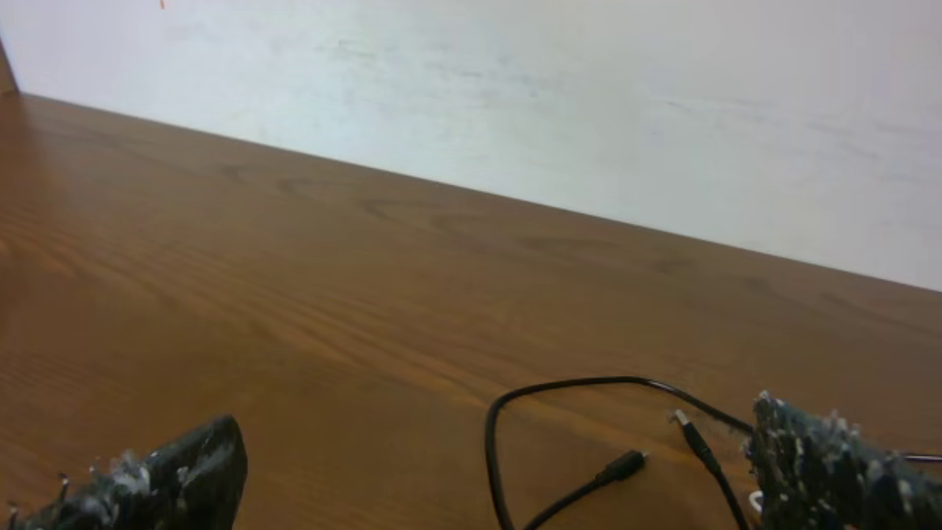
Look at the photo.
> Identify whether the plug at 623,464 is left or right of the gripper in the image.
Right.
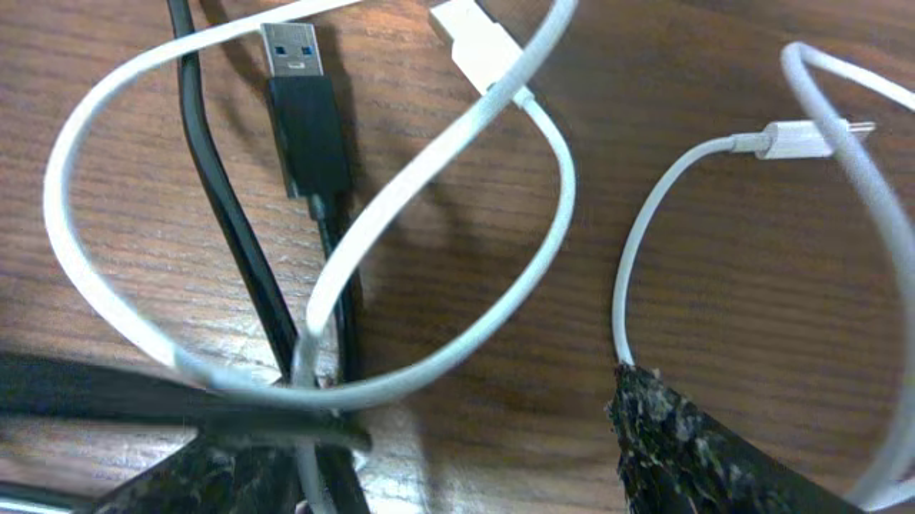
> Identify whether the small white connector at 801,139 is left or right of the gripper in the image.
Right.
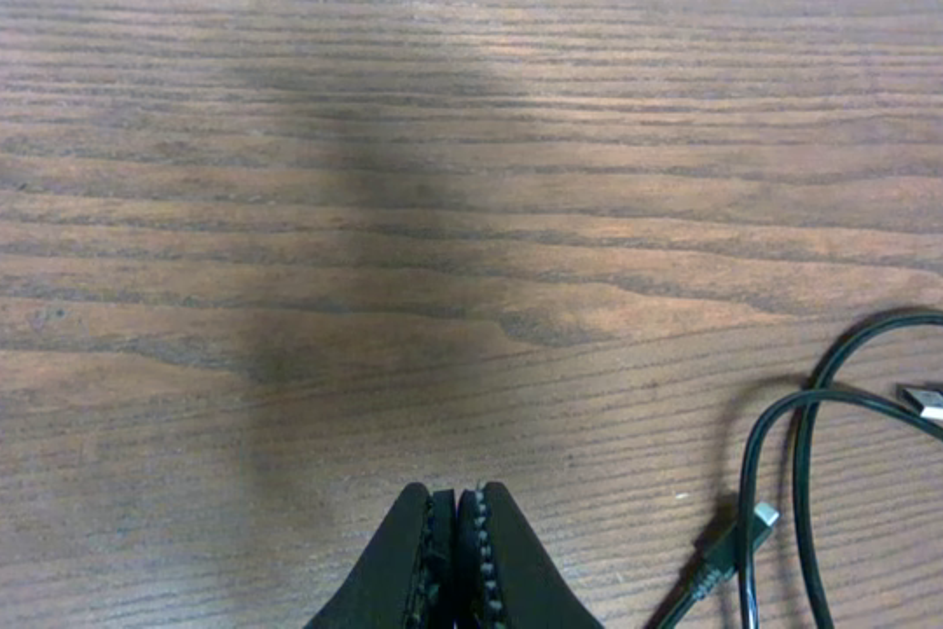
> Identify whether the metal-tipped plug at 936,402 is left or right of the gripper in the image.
Right.
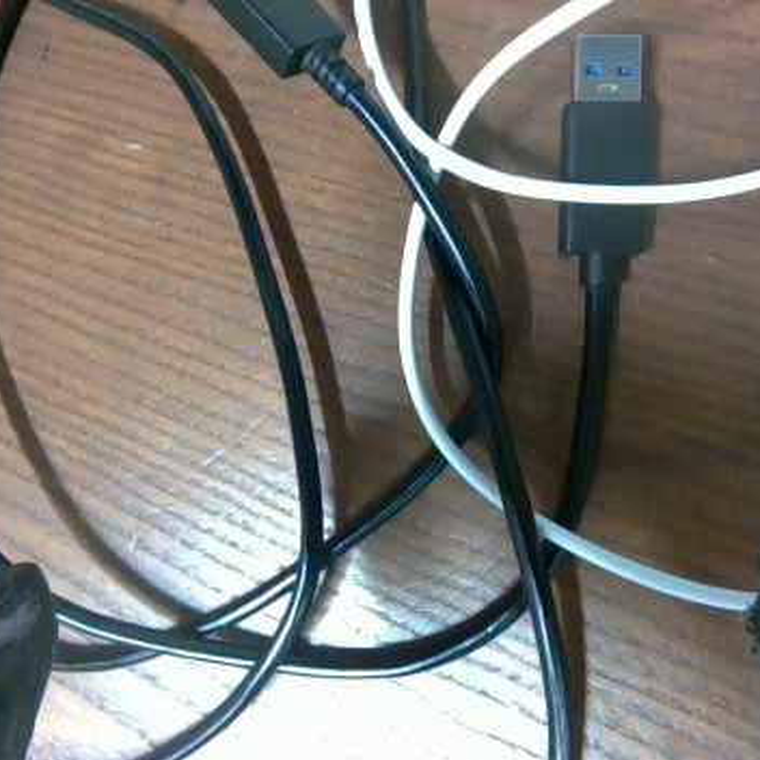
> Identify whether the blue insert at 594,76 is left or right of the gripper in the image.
Right.
